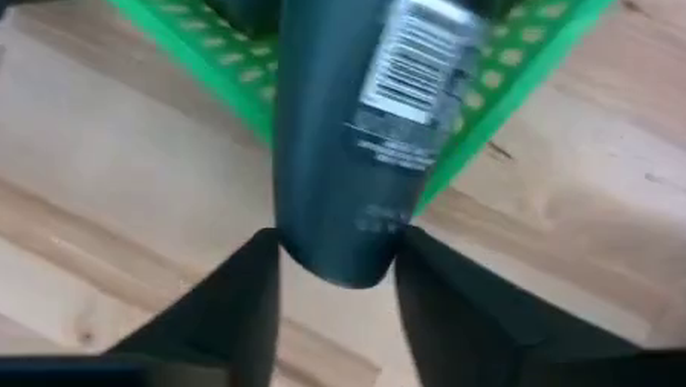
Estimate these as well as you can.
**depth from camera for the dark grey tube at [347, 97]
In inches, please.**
3.4 inches

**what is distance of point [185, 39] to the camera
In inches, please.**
4.9 inches

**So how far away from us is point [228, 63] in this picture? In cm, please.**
13.0 centimeters

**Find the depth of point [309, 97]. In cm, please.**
8.8 centimeters

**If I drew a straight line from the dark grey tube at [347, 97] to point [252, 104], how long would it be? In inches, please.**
1.8 inches

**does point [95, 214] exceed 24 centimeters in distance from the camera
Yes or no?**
No

